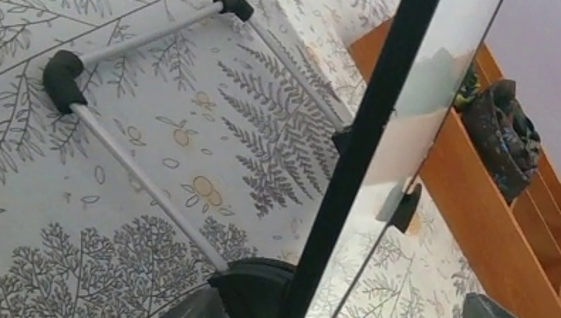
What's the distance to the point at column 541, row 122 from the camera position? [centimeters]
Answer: Maybe 79.2 cm.
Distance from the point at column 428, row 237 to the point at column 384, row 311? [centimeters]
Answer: Roughly 11.3 cm in a straight line.
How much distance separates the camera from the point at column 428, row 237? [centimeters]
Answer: I'd say 44.8 cm.
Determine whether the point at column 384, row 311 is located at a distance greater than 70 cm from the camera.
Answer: no
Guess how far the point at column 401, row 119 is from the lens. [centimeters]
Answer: Maybe 14.2 cm.
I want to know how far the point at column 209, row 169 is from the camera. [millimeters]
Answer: Its depth is about 296 mm.
